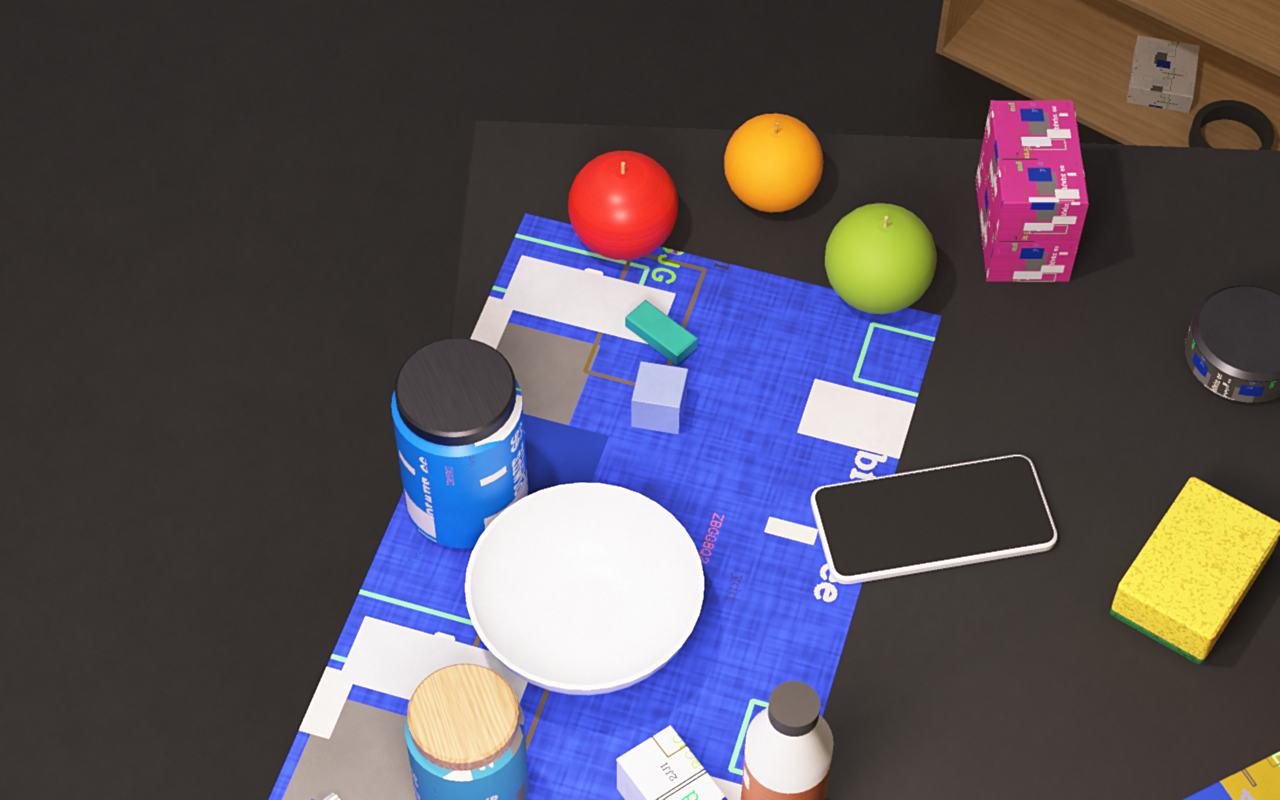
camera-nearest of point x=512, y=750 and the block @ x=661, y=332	point x=512, y=750
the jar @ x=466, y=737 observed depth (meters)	1.40
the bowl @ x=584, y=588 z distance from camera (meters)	1.58
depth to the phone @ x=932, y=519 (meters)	1.61
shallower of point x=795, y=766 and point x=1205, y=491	point x=795, y=766
